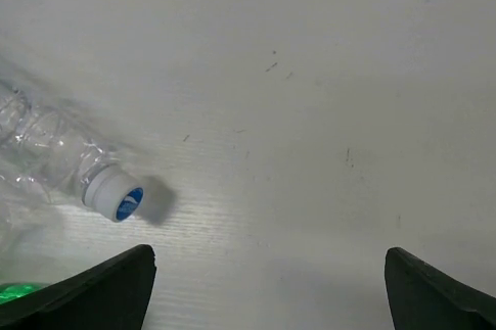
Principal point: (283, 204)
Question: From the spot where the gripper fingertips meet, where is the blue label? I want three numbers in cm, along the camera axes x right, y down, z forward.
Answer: (-8.9, -2.1, 10.2)

